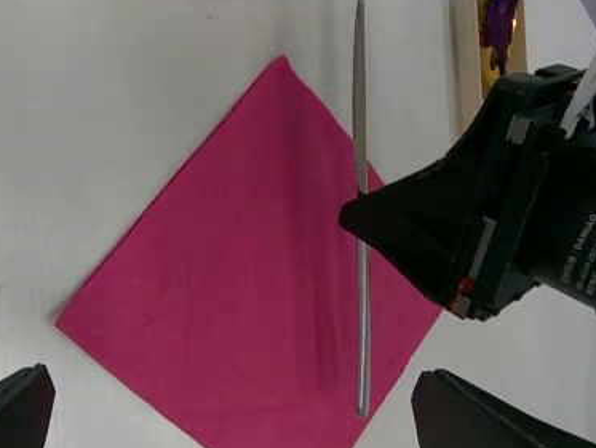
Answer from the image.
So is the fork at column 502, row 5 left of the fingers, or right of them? right
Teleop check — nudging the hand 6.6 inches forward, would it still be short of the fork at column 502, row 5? yes
